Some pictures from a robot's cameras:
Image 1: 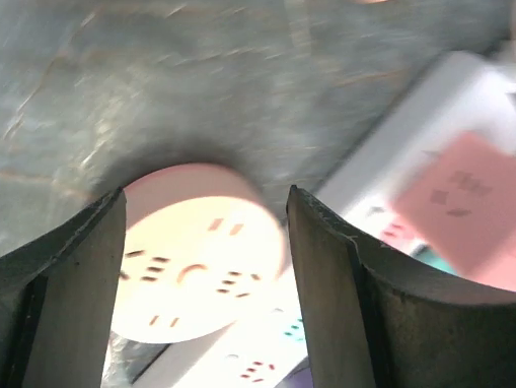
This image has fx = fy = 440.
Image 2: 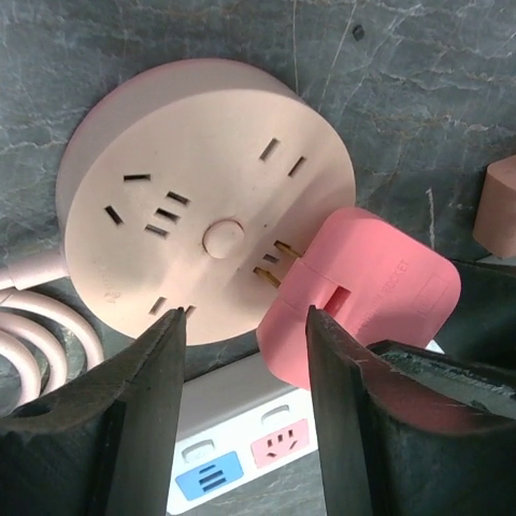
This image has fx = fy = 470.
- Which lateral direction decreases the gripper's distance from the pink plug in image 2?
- Right
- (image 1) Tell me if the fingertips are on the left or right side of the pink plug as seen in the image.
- Left
